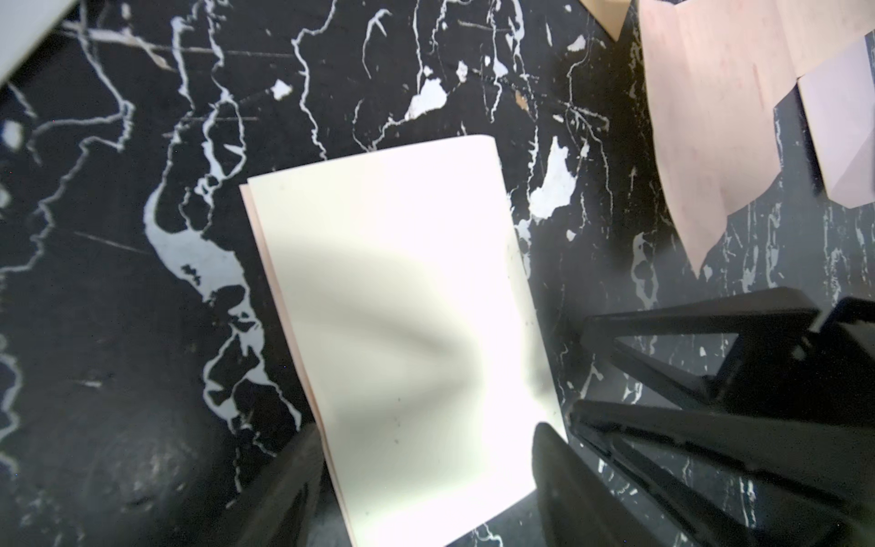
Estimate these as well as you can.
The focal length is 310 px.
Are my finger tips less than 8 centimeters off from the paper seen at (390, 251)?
yep
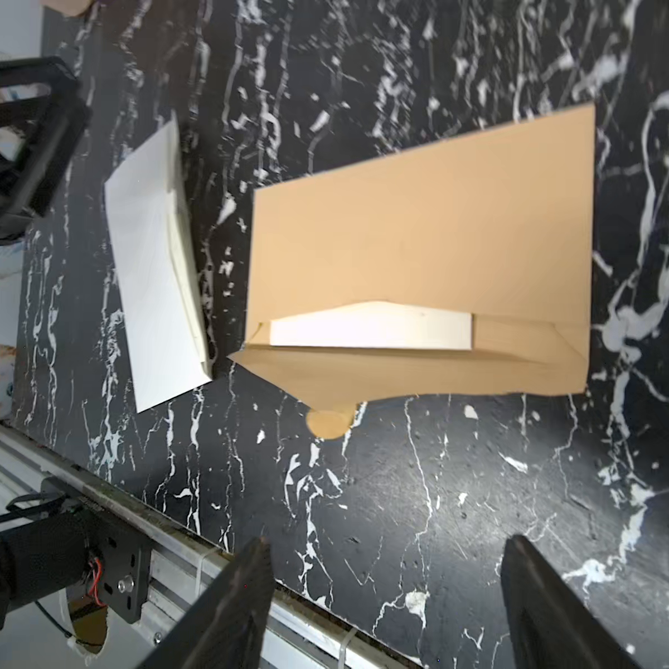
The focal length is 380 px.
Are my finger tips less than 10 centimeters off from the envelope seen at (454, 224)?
nope
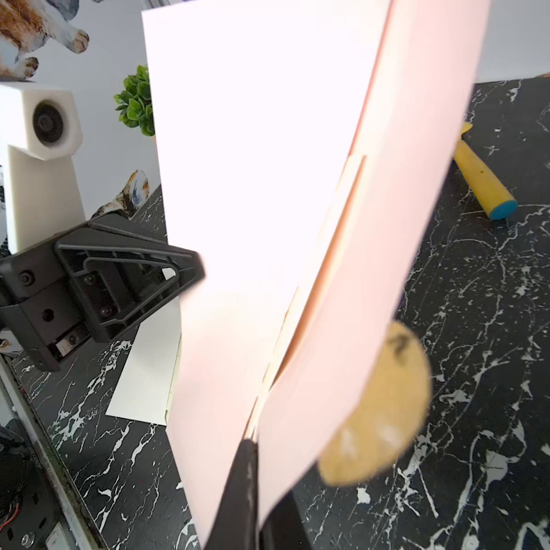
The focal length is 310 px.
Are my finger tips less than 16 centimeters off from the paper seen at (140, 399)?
nope
